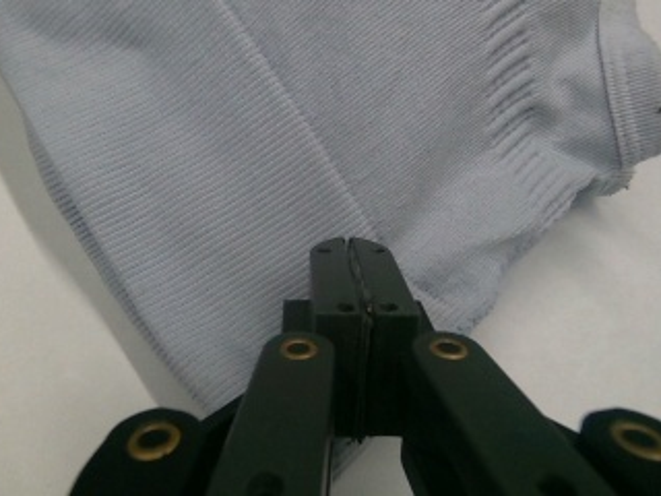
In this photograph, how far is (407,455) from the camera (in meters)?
0.07

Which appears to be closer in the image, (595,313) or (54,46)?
(54,46)

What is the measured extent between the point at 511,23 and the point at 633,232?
0.314 ft

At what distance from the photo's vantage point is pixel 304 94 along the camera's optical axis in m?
0.10

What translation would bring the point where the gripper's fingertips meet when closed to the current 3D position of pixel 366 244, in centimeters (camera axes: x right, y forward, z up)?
(0.5, -1.8, 0.7)

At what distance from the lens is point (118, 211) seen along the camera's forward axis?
90 millimetres

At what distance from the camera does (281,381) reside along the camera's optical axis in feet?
0.20

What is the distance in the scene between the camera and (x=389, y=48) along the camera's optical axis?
11.7 cm

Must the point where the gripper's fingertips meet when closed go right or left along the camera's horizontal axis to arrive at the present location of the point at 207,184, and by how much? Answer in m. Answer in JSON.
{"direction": "left", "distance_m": 0.029}

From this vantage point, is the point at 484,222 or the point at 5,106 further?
the point at 5,106

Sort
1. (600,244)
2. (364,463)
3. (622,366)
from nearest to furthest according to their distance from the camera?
(364,463) < (622,366) < (600,244)

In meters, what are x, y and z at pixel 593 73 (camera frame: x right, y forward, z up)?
(0.062, 0.109, 0.041)

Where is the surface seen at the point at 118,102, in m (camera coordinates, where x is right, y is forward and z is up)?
(-0.046, 0.094, 0.031)

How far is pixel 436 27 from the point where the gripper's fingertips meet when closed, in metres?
0.07

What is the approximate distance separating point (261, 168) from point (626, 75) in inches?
3.66

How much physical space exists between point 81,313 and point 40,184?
0.138 ft

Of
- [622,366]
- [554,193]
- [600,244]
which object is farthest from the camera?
[600,244]

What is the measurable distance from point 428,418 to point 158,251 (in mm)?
60

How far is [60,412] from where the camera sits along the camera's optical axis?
0.304ft

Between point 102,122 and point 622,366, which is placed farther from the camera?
point 622,366

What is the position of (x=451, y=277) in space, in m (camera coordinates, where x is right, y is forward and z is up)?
(0.026, 0.099, -0.007)

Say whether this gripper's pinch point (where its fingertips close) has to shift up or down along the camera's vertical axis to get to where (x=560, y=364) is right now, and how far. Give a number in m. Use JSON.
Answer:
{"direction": "down", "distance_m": 0.026}

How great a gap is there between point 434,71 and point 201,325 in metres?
0.09

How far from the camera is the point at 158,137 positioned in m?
0.09

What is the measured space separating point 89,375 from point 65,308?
0.059ft

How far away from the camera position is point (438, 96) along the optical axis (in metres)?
0.11

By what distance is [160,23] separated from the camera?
3.70 inches
